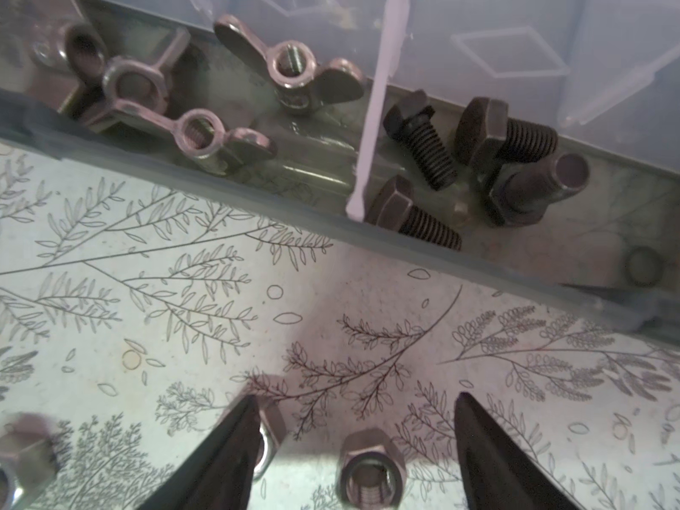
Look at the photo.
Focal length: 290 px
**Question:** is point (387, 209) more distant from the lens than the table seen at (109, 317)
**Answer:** No.

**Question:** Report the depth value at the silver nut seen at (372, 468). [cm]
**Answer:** 11.3 centimetres.

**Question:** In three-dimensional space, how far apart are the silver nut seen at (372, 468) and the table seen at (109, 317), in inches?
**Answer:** 4.8 inches.

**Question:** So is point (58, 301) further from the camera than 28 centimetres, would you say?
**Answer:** No.

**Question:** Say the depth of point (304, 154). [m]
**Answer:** 0.123 metres.

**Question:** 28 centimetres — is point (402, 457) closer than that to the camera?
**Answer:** Yes.

